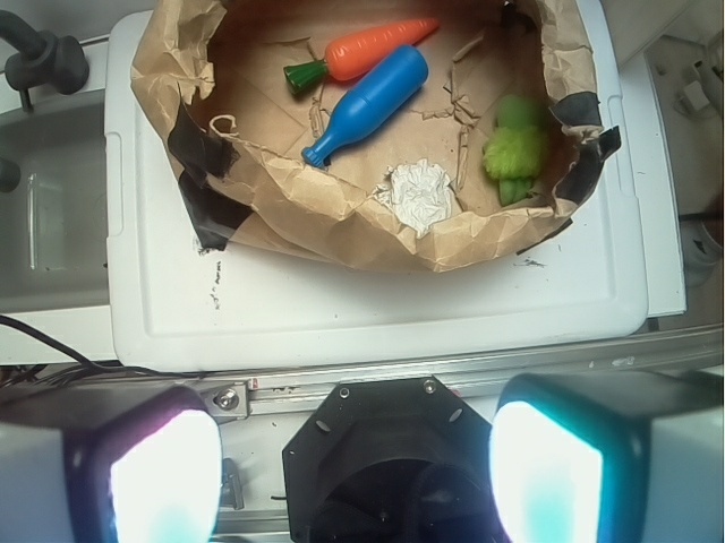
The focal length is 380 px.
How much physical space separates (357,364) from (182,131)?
0.19m

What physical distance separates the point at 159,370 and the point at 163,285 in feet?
0.22

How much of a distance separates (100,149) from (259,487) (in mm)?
305

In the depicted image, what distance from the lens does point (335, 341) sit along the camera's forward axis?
0.28 m

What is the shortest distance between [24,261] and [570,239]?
45.0 centimetres

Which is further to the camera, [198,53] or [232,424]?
[232,424]

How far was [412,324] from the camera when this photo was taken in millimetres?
278

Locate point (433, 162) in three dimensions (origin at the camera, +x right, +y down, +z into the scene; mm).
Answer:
(68, -88, 286)

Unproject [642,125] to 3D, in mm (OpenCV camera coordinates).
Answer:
(237, -121, 275)

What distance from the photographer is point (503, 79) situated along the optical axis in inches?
10.99

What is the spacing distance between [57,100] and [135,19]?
98 mm

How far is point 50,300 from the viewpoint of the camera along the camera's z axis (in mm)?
300

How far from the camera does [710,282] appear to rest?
277 millimetres

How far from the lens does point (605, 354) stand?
27.7 centimetres

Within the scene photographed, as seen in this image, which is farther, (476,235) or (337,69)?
(337,69)

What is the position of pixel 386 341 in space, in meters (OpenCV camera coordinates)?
(0.031, 0.048, 0.278)

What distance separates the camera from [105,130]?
0.958 feet

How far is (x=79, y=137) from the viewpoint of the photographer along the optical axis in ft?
1.00

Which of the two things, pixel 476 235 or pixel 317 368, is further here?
pixel 317 368

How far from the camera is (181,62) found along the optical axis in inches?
7.61

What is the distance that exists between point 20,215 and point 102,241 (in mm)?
87
